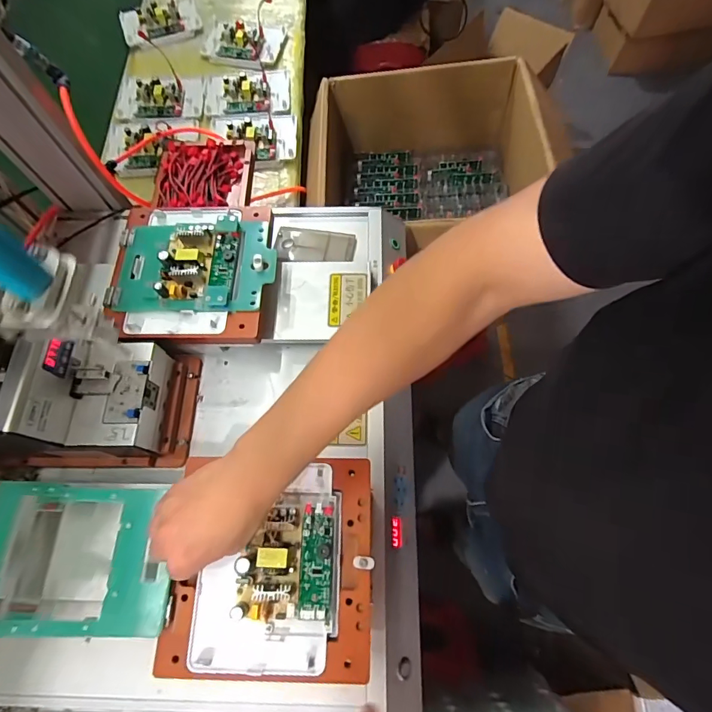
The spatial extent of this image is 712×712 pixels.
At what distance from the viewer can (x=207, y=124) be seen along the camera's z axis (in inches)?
36.40

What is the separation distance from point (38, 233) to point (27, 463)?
0.37m

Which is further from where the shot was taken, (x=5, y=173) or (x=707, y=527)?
(x=5, y=173)

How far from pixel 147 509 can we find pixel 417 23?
1.74m

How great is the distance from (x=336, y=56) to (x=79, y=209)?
122.9 cm

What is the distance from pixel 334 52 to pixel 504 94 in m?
0.84

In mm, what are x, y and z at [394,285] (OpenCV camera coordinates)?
(29, -53, 318)

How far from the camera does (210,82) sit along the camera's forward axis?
37.18 inches

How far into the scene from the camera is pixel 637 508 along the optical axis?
30.2 cm

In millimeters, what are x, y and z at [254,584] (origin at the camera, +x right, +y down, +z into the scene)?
(-95, 215, 396)

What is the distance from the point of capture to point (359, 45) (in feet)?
4.89

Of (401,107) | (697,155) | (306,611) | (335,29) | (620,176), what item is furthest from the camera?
(335,29)

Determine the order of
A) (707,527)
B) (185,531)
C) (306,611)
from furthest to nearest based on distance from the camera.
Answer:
(306,611)
(185,531)
(707,527)

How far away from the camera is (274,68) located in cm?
96.7

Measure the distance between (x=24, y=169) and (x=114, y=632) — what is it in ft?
2.01

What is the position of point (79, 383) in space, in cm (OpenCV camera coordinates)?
(-31.0, 3.1, 47.2)

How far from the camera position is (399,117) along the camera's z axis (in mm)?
982

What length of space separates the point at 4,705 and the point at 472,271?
2.035 feet

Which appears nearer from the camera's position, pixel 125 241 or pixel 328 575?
pixel 328 575

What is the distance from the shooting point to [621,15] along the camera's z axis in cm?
176.0

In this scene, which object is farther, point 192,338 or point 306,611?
point 192,338

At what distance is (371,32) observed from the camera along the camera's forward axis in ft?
4.82

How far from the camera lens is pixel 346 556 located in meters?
0.42
